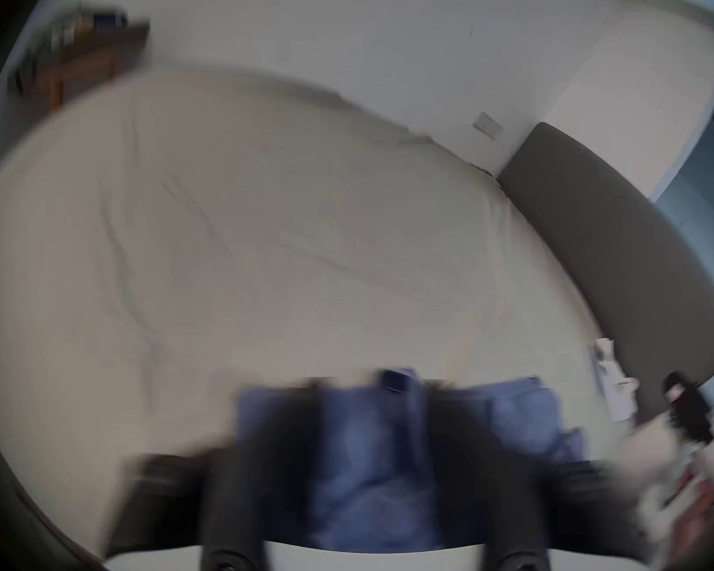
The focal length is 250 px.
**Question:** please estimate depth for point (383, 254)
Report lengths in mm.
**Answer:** 385 mm from the camera.

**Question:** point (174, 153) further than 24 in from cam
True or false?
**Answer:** false

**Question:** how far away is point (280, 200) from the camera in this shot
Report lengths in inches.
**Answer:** Close to 14.4 in.

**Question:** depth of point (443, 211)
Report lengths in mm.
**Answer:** The camera is 594 mm from point (443, 211).

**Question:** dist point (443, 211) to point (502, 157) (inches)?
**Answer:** Close to 41.8 in.

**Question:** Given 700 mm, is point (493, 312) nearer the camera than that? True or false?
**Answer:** true

